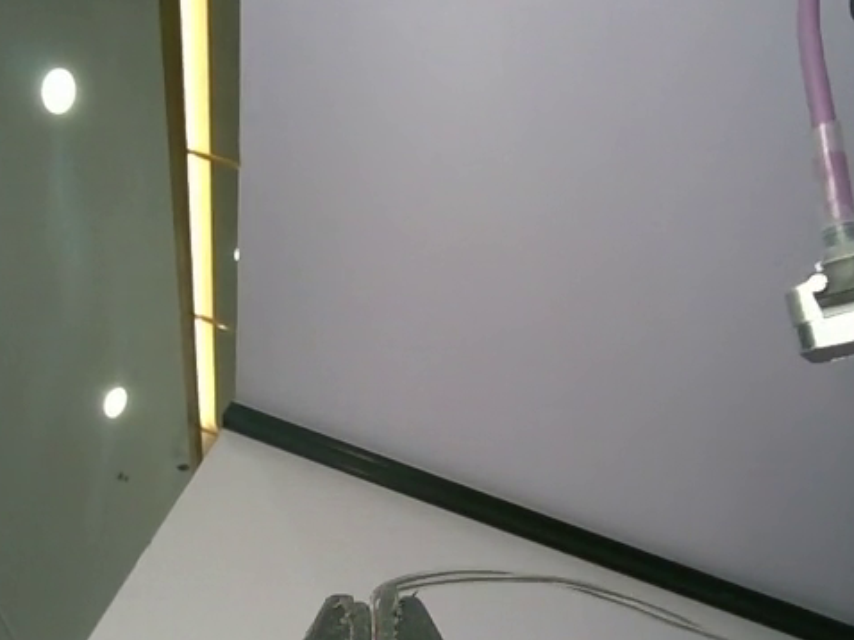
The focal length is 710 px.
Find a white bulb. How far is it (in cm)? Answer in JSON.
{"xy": [58, 88], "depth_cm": 184.4}
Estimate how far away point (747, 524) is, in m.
0.823
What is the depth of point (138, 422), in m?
3.004
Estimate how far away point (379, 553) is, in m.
0.882
